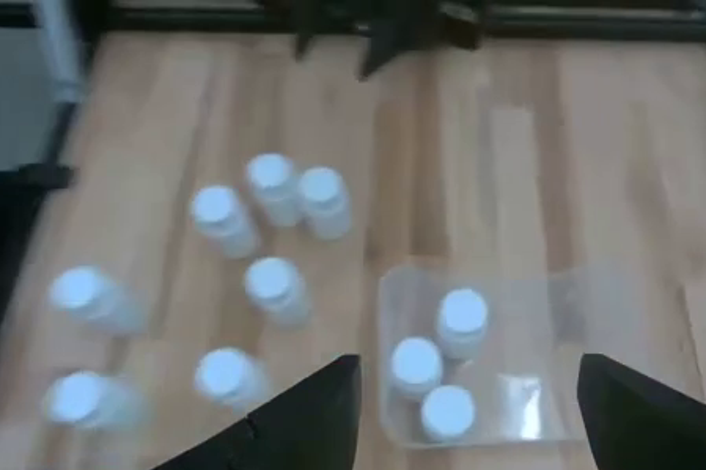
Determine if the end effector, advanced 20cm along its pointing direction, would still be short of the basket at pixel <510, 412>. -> yes
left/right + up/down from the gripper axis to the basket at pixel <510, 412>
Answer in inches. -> 2.6in to the right; 7.8in down
